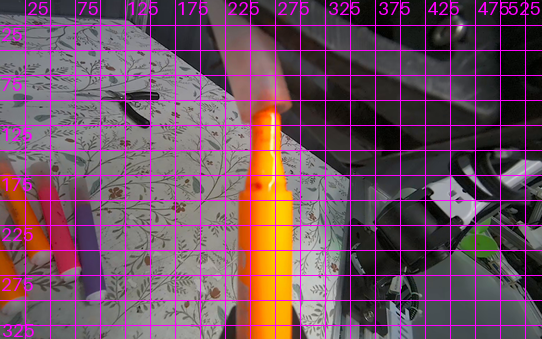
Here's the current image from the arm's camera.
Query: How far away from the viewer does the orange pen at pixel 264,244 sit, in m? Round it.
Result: 0.06 m
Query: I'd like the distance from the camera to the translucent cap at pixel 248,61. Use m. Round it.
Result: 0.06 m
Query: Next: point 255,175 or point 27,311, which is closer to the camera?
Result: point 255,175
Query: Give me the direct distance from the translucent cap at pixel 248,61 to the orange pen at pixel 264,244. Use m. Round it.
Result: 0.04 m
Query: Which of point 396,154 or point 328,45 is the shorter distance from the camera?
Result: point 328,45
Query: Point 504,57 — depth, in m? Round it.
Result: 0.07 m
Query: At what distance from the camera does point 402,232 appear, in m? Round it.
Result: 0.32 m
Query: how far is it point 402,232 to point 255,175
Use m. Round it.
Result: 0.33 m
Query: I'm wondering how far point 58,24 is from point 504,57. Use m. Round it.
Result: 0.67 m
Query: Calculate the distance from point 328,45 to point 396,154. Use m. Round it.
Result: 0.05 m
